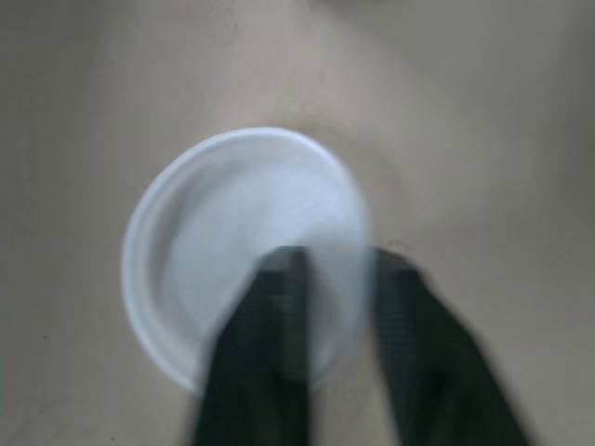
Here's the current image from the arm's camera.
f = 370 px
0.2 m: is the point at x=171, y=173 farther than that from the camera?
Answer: No.
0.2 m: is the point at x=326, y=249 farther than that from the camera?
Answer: No.
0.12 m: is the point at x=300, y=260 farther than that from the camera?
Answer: No.
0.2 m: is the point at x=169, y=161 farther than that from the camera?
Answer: No.
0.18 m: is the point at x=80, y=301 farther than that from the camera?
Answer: No.
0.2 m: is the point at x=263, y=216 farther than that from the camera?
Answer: No.
